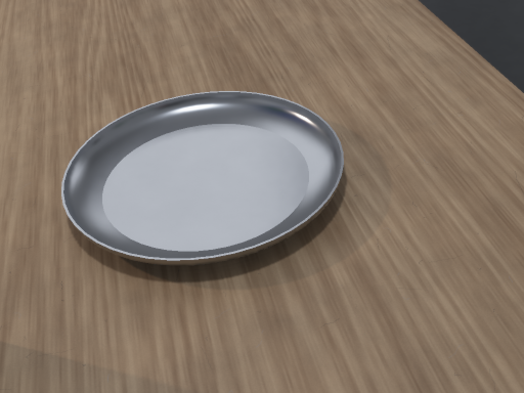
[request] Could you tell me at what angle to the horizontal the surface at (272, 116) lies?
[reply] 25 degrees
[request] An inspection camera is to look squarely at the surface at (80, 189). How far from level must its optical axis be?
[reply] 63 degrees
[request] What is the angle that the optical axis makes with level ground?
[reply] 38 degrees
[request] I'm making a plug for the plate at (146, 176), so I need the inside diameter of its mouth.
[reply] 19.9 centimetres
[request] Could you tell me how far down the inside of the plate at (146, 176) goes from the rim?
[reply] 1.6 centimetres
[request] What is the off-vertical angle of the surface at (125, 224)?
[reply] 90 degrees
